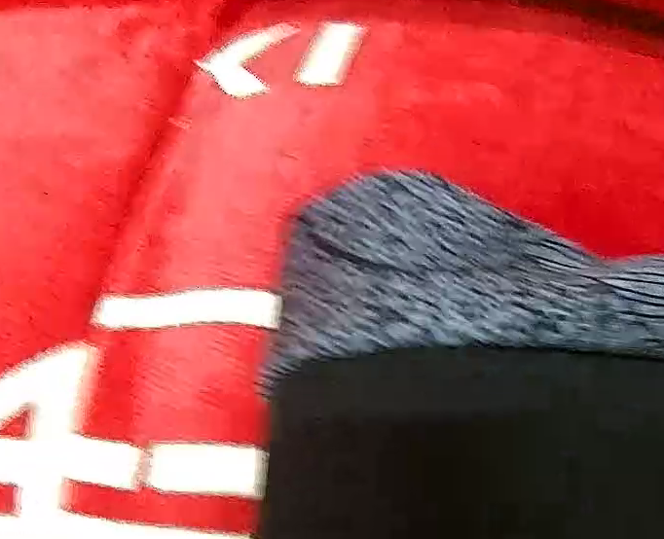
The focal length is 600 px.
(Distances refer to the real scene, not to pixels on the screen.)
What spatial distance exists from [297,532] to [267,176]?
0.135 meters

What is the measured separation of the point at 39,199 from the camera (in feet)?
0.703

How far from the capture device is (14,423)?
0.174 meters

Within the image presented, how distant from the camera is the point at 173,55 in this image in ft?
0.849

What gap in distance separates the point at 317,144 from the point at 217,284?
0.204 ft

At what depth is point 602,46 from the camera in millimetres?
239

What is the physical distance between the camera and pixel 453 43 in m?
0.236

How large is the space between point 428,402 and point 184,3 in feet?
0.808

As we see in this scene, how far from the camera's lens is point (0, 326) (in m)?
0.188

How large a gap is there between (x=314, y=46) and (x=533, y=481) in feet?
0.651

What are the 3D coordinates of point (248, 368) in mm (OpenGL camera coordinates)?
(-26, -29, -182)

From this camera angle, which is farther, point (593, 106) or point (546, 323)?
point (593, 106)

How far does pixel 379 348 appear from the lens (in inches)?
5.27

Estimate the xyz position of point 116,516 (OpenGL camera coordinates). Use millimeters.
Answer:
(-67, -69, -162)

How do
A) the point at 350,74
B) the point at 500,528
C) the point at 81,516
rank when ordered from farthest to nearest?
the point at 350,74 → the point at 81,516 → the point at 500,528

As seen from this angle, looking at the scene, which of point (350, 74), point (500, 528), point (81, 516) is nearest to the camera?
point (500, 528)

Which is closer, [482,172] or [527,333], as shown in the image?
[527,333]

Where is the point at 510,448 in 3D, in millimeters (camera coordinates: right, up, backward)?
(36, -36, -116)

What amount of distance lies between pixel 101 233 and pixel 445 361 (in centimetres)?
14.0

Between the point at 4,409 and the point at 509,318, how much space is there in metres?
0.159

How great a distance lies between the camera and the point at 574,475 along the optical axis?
11.2cm

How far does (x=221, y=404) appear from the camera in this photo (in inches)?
6.97

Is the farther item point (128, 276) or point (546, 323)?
point (128, 276)
